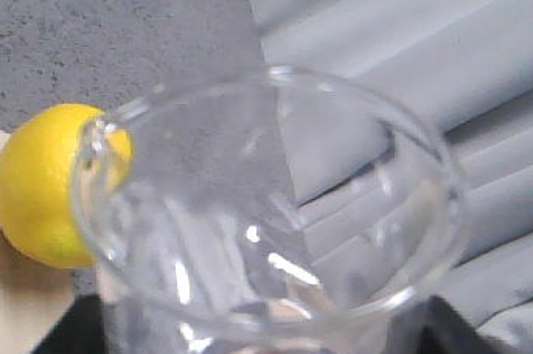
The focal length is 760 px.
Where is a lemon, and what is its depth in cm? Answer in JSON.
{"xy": [31, 177], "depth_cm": 31.2}
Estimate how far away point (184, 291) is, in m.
0.13
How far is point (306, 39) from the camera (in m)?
0.76
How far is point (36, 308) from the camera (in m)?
0.34
